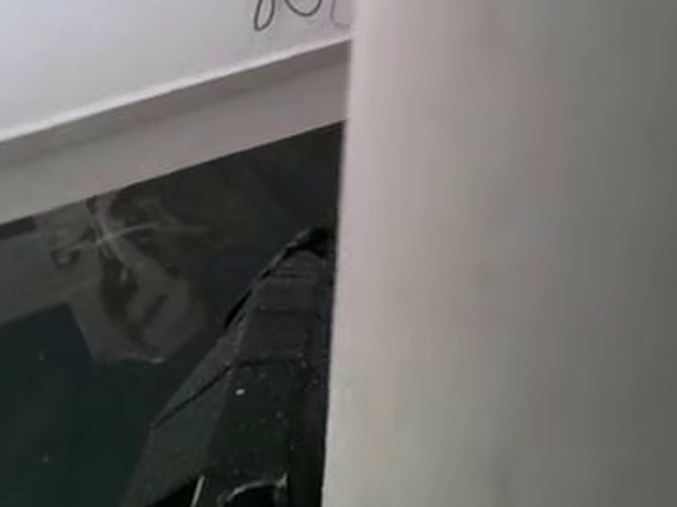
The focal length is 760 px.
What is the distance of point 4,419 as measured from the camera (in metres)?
0.365

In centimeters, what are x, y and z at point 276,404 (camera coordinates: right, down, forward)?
(-0.5, 1.3, 7.0)

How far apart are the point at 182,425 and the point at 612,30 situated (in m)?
0.053

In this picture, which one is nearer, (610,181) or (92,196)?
(610,181)

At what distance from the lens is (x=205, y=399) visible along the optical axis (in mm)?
75

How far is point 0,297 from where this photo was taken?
0.415 m

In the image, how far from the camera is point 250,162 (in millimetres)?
500

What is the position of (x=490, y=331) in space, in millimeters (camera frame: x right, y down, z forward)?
(10, 5, 51)

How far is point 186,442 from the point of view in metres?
0.071

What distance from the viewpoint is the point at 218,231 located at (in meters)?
0.453

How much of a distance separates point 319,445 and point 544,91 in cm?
3.9

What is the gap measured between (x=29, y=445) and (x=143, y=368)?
0.057 m

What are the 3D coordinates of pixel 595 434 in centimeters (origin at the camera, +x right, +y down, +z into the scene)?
(1.8, 1.2, 5.2)

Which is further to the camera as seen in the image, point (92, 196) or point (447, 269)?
point (92, 196)

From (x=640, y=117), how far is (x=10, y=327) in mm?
405

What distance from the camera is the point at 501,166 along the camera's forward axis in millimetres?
45

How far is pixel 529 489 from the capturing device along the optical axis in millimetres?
55

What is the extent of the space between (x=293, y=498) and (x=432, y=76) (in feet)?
0.123

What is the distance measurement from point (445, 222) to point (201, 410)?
35 millimetres

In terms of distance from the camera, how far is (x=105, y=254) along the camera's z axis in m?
0.440
